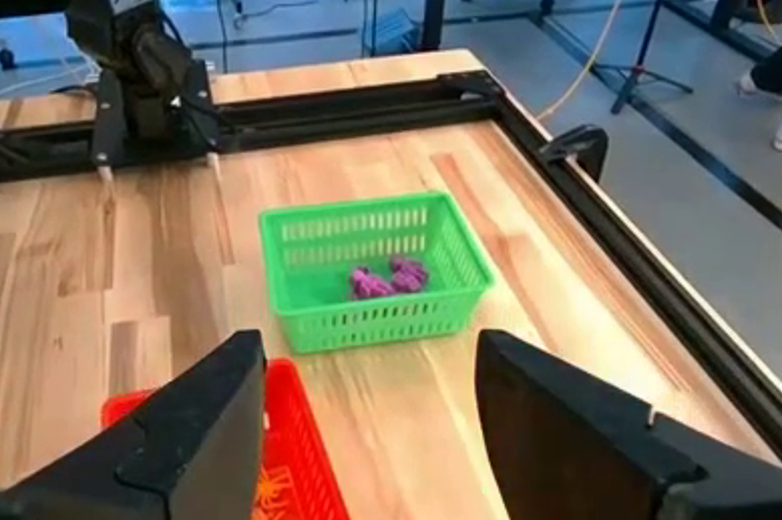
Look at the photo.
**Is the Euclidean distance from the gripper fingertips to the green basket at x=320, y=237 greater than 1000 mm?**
no

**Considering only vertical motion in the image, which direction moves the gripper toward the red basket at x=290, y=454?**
down

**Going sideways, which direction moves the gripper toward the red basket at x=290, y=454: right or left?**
left

